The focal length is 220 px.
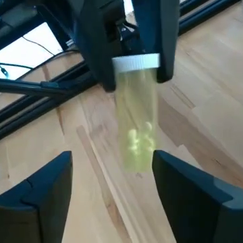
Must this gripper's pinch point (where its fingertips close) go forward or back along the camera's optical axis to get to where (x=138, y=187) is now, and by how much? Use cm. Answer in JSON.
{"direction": "forward", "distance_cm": 21.8}

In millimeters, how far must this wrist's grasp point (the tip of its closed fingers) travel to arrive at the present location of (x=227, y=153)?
261

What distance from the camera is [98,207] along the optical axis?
325 mm

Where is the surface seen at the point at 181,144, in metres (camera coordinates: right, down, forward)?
(0.091, 0.035, 0.348)

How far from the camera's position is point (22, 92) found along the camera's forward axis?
0.410 metres

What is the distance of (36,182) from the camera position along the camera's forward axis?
0.068 m

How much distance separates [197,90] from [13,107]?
39.3cm

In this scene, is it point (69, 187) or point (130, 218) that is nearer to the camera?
point (69, 187)

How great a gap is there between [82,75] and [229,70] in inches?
11.09

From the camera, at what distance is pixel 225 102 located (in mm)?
368

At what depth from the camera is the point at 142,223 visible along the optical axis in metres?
0.299

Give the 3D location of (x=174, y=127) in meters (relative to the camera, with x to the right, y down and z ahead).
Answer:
(0.085, 0.009, 0.368)

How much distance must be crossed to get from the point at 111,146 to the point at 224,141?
172 millimetres

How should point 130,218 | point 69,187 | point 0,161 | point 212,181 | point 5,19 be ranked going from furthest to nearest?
point 5,19
point 0,161
point 130,218
point 69,187
point 212,181

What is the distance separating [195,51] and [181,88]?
0.098 meters

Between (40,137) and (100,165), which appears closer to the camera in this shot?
(100,165)

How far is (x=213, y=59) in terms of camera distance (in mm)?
423

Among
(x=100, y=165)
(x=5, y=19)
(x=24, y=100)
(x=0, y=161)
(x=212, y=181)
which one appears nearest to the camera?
(x=212, y=181)

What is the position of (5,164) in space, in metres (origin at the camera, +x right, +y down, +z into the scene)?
(-0.239, 0.089, 0.424)

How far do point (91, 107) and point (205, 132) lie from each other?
8.51 inches

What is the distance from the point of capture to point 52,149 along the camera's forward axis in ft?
1.352

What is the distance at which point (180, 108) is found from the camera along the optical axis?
1.262ft

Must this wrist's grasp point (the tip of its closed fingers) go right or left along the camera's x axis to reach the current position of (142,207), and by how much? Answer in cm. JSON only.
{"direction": "right", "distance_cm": 3.1}

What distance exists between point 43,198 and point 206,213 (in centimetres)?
4.8

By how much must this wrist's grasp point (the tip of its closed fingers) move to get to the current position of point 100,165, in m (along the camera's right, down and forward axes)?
(-0.034, 0.055, 0.254)

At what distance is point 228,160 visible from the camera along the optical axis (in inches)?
12.48

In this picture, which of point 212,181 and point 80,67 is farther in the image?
point 80,67
